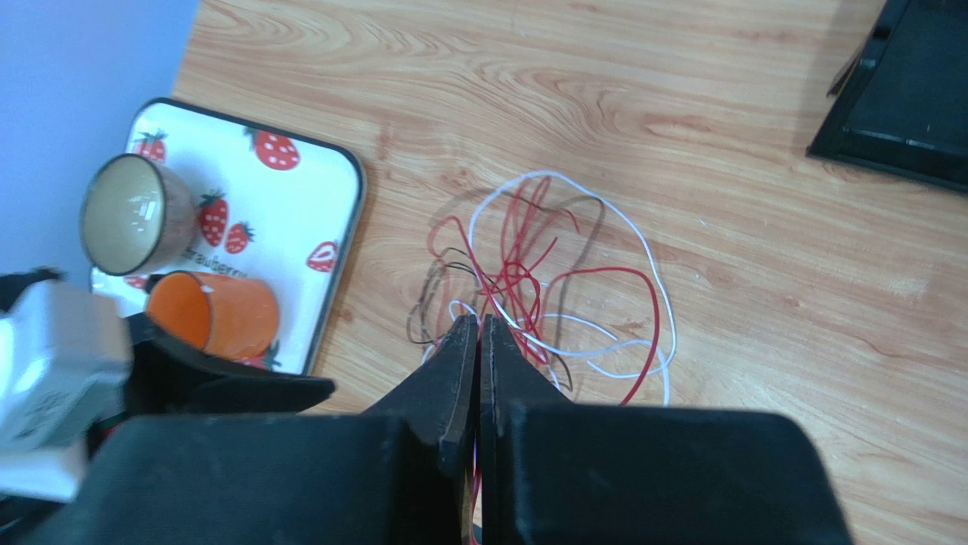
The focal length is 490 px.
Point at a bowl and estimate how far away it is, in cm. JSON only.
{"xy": [126, 214], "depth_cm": 54.6}
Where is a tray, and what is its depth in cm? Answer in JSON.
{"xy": [357, 188], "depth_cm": 46.2}
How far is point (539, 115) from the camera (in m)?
0.416
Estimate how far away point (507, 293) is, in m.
0.416
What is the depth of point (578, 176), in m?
0.400
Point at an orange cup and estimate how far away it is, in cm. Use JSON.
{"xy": [221, 312], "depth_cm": 42.8}
